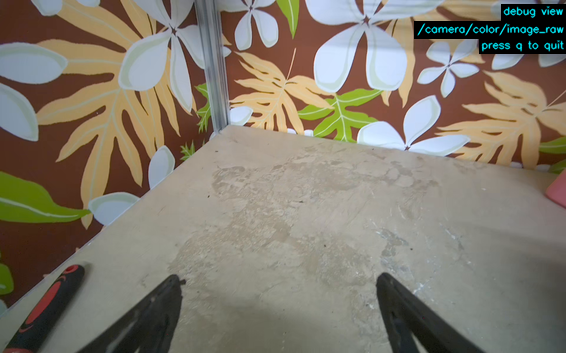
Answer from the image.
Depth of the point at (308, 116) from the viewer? Somewhere near 505 millimeters.
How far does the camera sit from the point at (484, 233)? The depth is 265 millimeters.
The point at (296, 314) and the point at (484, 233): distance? roughly 276 millimeters
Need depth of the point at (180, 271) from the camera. 212 millimeters or so.
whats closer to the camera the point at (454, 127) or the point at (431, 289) That's the point at (431, 289).
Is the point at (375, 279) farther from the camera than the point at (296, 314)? yes
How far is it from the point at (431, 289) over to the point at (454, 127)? roughly 381 millimeters
